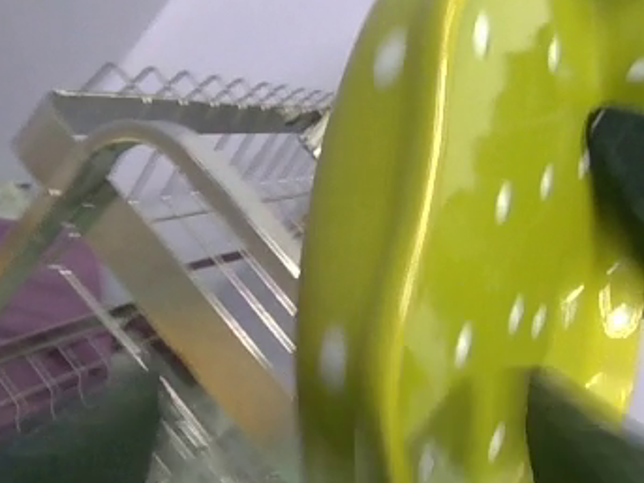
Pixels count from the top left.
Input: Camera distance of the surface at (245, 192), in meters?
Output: 0.285
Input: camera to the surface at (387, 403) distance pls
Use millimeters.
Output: 95
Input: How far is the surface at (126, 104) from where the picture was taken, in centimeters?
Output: 37.4
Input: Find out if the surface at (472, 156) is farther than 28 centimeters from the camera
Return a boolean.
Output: False
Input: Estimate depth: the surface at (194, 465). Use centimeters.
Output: 76.0
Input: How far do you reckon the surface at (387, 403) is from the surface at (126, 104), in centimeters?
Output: 31.0
